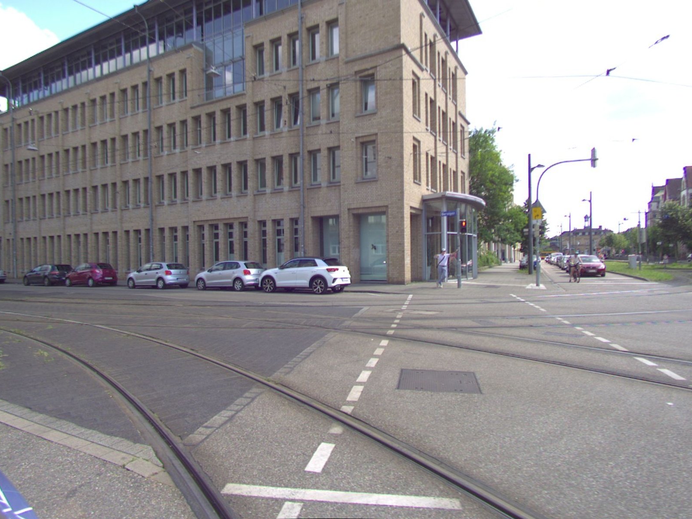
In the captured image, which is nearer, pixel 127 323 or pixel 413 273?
pixel 127 323

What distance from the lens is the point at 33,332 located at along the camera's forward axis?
8.89 meters

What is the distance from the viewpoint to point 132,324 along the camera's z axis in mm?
9884

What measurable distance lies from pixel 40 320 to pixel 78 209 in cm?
2790

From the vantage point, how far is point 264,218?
24.8m

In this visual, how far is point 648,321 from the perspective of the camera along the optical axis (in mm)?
9553

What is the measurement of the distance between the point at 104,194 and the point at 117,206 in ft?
8.06

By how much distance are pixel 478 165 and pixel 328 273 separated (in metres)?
19.8

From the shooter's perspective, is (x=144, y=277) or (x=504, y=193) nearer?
(x=144, y=277)

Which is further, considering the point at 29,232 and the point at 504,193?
the point at 29,232

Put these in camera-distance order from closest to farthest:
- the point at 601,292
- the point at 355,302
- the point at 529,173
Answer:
1. the point at 355,302
2. the point at 601,292
3. the point at 529,173

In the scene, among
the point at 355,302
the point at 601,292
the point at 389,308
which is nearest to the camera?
the point at 389,308

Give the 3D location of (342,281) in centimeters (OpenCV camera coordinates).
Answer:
(-14, 90, 1794)

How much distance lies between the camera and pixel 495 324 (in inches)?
368

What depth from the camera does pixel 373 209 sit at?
70.7ft

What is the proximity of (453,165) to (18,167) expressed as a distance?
125 ft

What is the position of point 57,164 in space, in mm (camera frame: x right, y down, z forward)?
(-24156, -7705, 35300)

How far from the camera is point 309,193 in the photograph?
2331 centimetres

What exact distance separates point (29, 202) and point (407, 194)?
117 feet

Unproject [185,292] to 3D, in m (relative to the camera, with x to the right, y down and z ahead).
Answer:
(-7.50, 1.50, 19.87)

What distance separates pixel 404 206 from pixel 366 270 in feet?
13.5

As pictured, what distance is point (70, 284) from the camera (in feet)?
87.0

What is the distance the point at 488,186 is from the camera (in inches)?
1284
